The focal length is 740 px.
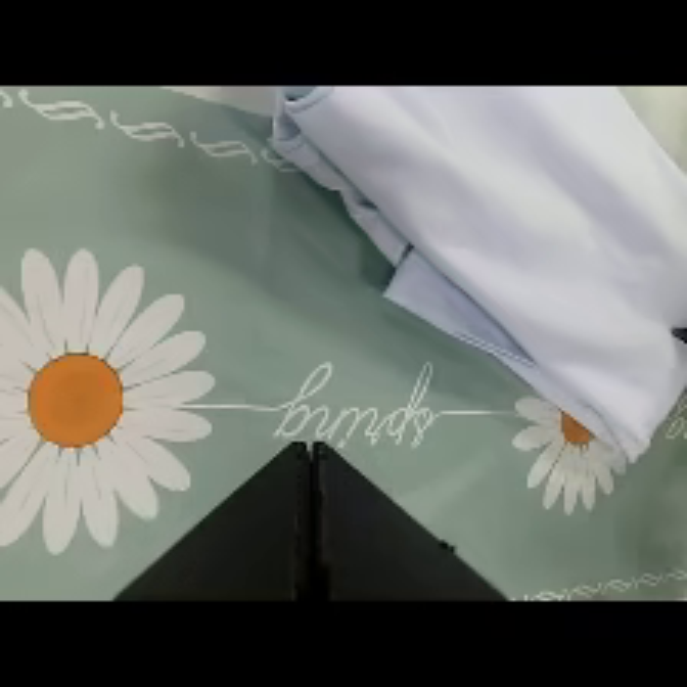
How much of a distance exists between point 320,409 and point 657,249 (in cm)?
23.2

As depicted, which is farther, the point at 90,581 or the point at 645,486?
the point at 645,486

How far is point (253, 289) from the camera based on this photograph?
0.34 meters

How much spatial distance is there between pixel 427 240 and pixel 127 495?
0.18 meters

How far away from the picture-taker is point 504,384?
16.88 inches

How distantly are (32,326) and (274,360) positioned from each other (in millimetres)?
109

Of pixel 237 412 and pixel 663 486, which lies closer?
pixel 237 412

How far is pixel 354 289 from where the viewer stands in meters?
0.37

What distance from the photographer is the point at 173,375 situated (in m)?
0.32

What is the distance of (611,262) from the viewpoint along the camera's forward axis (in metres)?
0.43

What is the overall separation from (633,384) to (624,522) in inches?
4.18

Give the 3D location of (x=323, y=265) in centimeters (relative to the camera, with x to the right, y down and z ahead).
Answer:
(0.2, -4.4, 35.7)

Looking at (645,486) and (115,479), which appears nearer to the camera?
(115,479)

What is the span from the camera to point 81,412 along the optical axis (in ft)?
0.98

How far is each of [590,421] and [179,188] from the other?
0.981 feet

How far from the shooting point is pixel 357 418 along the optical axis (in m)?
0.37

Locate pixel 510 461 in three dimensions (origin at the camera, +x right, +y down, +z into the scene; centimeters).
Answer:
(11.2, 6.3, 43.5)

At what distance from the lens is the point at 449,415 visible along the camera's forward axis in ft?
1.33

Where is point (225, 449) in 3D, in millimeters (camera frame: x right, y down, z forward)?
(-43, 43, 334)

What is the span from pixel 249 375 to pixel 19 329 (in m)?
0.10

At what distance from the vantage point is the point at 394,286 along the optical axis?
1.242 ft
